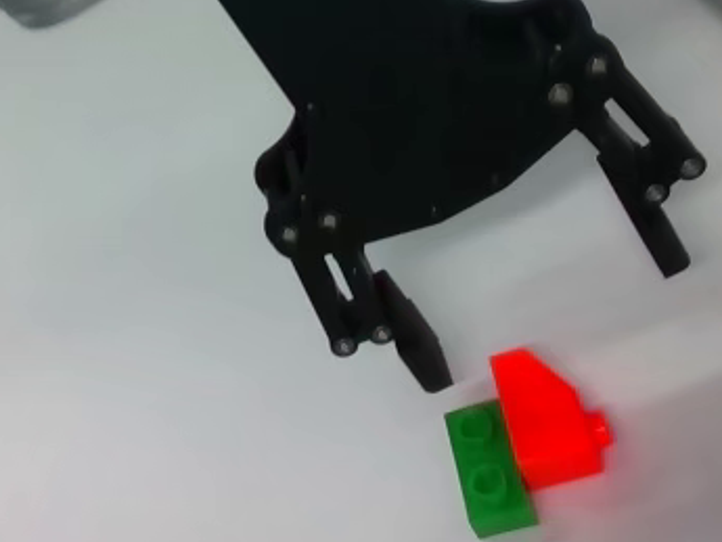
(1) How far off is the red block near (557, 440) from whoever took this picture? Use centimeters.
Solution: Depth: 31.1 cm.
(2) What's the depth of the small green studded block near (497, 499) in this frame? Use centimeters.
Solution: 30.9 cm from the camera.
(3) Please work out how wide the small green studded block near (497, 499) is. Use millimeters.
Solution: 14 mm
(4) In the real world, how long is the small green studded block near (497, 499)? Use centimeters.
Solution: Estimated 3.1 cm.
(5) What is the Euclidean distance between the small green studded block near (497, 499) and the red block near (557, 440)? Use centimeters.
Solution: I get 2.1 cm.
